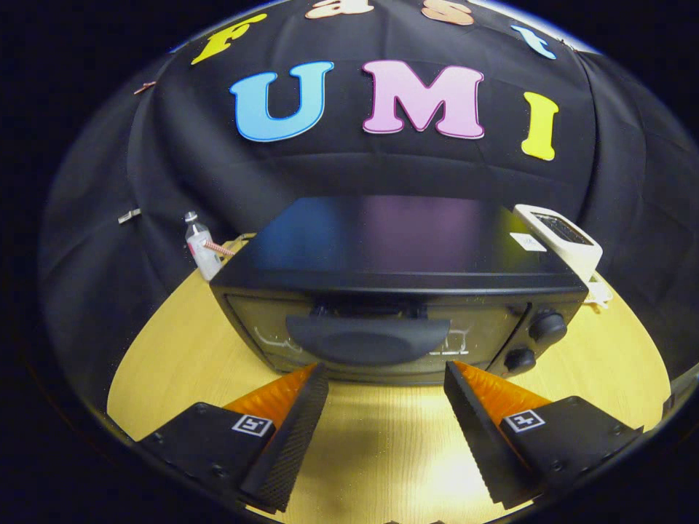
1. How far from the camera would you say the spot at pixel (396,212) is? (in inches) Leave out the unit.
10.1
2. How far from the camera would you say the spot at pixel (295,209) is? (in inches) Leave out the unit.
11.4
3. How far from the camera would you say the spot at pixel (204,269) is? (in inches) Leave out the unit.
19.0
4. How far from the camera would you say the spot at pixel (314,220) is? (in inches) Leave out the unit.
9.8
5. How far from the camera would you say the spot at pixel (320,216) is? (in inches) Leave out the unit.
10.2
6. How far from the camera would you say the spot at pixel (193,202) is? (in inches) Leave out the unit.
28.1
